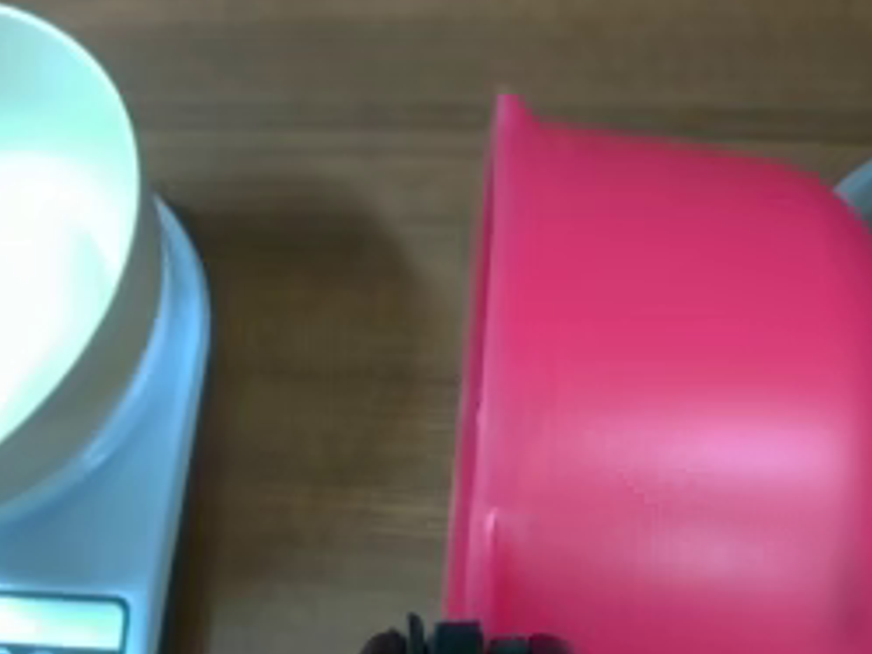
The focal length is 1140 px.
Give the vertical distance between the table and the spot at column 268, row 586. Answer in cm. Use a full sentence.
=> Relative to the table, the height of the spot at column 268, row 586 is 0.0 centimetres.
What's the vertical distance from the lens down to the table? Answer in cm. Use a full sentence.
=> The lens's height over the table is 36.3 centimetres.
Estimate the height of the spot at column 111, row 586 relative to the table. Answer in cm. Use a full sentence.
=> Relative to the table, the height of the spot at column 111, row 586 is 2.3 centimetres.
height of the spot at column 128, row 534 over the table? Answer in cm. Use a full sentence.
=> Measured up from the table, the spot at column 128, row 534 is at 2.4 centimetres.
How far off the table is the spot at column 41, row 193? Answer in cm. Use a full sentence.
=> Measured up from the table, the spot at column 41, row 193 is at 4.9 centimetres.
